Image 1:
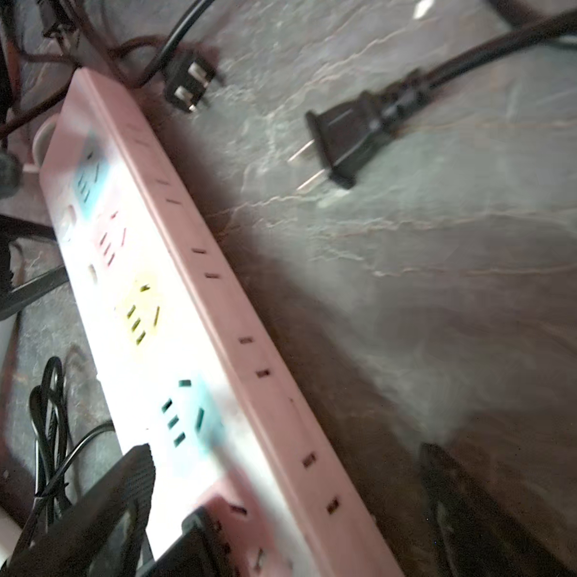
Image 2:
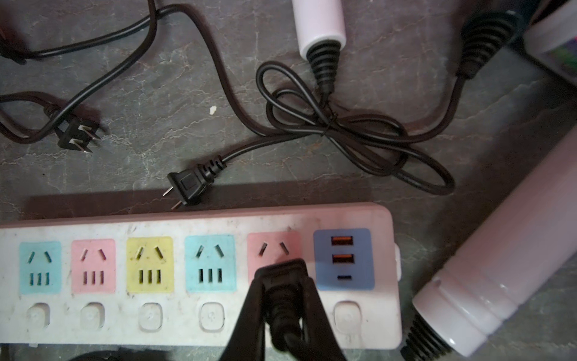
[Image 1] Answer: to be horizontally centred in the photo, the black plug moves right.
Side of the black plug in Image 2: left.
